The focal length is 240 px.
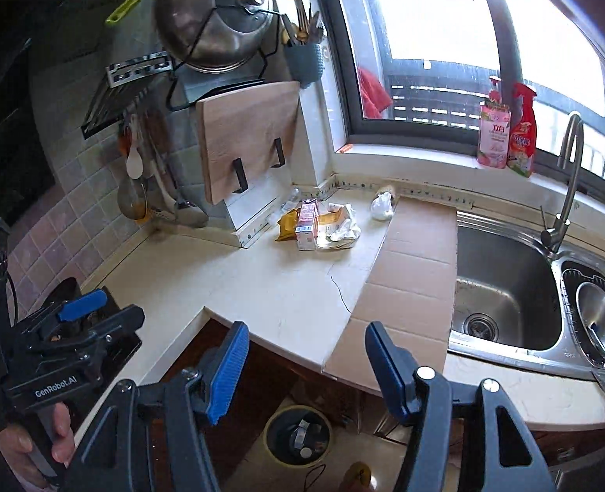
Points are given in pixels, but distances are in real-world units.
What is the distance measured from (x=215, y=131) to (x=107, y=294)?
0.617 meters

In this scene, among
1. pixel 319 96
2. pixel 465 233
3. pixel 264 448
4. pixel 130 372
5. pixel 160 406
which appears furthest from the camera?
pixel 264 448

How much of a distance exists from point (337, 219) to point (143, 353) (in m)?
0.546

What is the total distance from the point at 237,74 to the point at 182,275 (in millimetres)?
522

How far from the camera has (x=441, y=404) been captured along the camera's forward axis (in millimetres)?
53

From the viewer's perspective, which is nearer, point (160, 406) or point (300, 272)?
point (160, 406)

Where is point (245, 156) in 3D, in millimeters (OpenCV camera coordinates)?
(-126, -196, 487)

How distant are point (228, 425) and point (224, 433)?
0.134ft

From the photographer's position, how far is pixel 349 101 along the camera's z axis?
713 millimetres

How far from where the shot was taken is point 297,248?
539mm

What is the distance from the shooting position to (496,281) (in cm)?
51.1

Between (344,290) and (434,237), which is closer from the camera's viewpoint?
(344,290)

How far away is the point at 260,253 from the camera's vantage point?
21.83 inches

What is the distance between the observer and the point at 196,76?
37.0cm

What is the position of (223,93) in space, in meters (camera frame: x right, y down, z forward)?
(-0.141, -0.277, 0.350)

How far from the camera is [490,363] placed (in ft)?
0.767

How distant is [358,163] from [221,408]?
0.723 m

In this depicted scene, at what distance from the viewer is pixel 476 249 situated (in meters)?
0.517

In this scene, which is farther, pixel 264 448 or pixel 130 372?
pixel 264 448

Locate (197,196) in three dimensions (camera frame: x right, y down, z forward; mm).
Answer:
(-269, -130, 564)

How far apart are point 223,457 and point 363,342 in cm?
79.5

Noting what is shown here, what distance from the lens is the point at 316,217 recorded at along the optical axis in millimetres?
564

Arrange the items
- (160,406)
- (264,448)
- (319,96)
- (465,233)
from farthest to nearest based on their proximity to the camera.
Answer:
(264,448) → (319,96) → (465,233) → (160,406)
